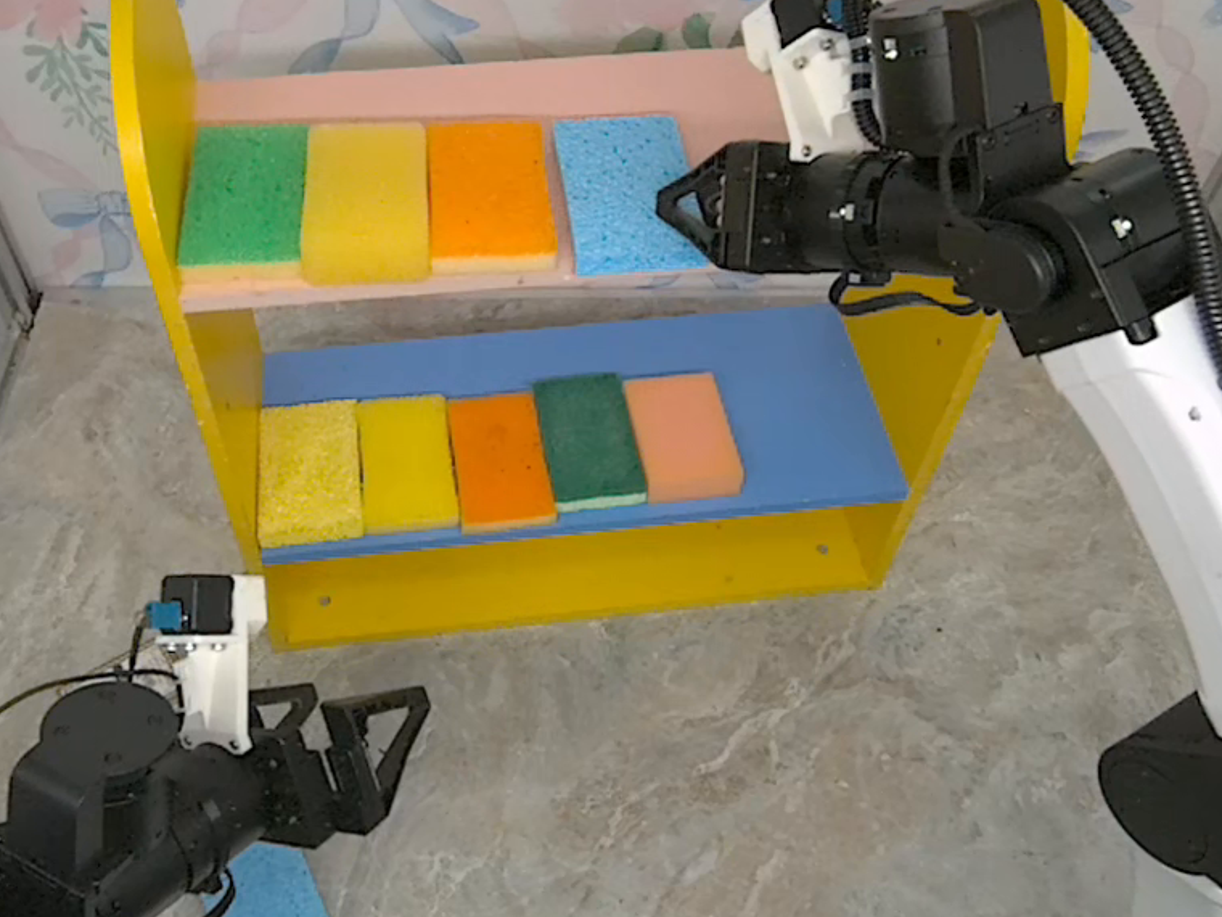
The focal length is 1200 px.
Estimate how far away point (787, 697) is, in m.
0.958
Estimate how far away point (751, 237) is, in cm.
59.4
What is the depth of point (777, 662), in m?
0.974
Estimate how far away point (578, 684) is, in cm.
96.9
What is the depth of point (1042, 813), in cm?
90.1
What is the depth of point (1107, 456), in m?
0.504
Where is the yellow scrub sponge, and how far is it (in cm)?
(409, 443), 91.7 cm
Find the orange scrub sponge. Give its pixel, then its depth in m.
(497, 451), 0.910 m
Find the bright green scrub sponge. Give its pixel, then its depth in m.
(241, 193), 0.687 m
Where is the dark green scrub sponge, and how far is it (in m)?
(586, 422), 0.924 m
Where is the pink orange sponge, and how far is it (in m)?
(687, 446), 0.911 m
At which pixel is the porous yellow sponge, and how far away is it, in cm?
(309, 451), 91.1 cm
